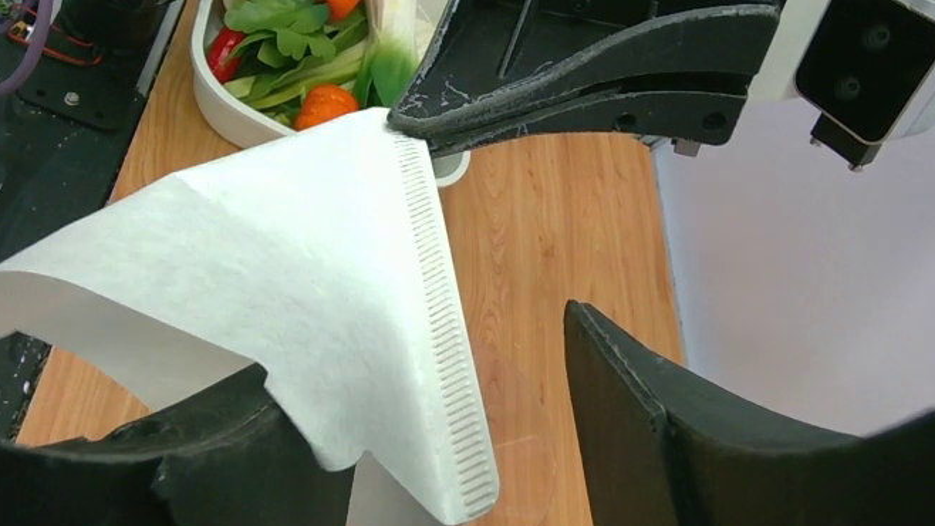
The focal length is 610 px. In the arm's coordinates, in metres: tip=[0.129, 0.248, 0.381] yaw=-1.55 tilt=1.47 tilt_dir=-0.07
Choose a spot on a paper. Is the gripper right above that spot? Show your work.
Paper: pixel (247, 265)
Where the gripper would land: (118, 508)
Offset right in the picture ≈ -0.049 m (measured parallel to the ground, though from here the point appears right of the landing spot)
Offset up in the picture ≈ -0.001 m
Picture right, in the arm's axes = (cos(yaw), sin(yaw)) = (cos(-1.55), sin(-1.55)) = (0.021, -1.000)
Picture up, in the arm's axes = (-sin(yaw), cos(yaw)) = (1.000, 0.021)
Move = offset right × picture right + offset up × picture up = -0.049 × (0.021, -1.000) + (-0.001) × (1.000, 0.021) = (-0.002, 0.049) m
Goal = tip + move = (0.129, 0.248) + (-0.002, 0.049) = (0.127, 0.297) m
Length of the move = √((-0.002)² + 0.049²) = 0.049 m
Lined up (within 0.02 m)? 0.049 ≥ 0.02, so no
